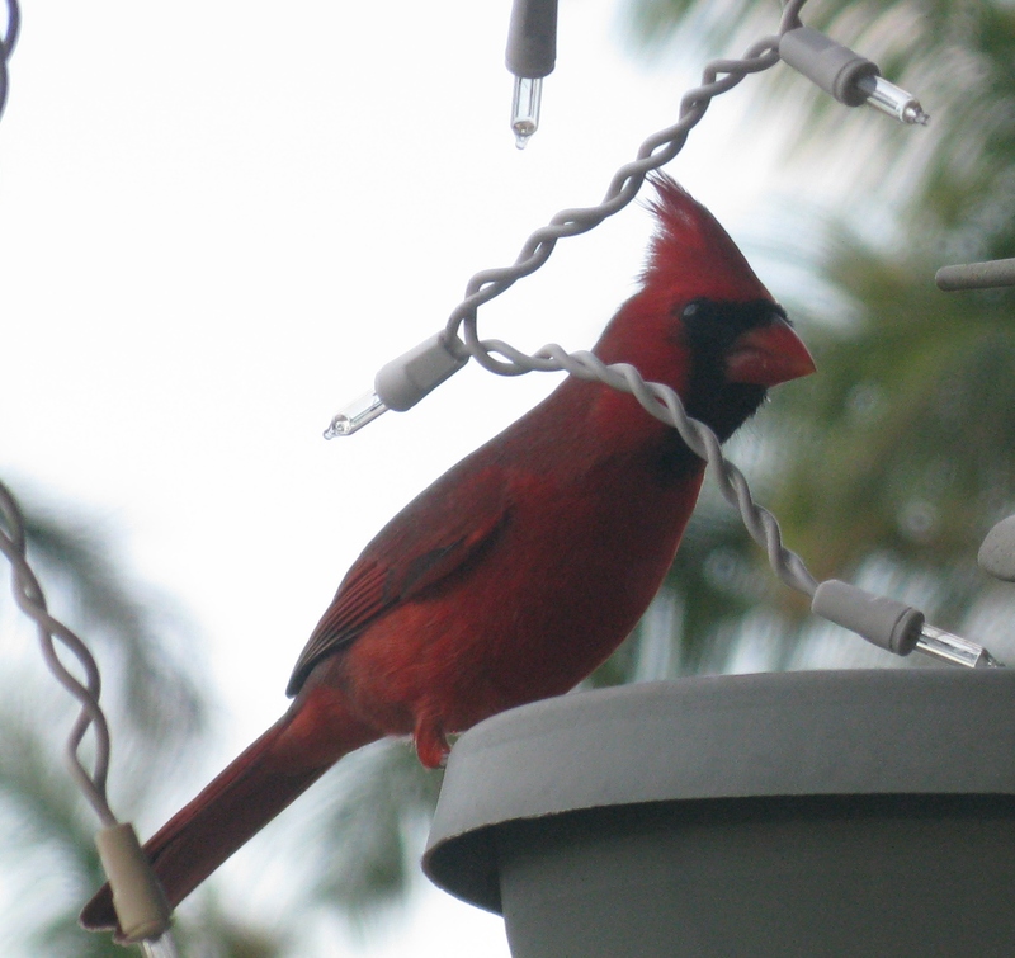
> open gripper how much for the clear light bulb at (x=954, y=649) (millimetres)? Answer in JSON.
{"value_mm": 5}
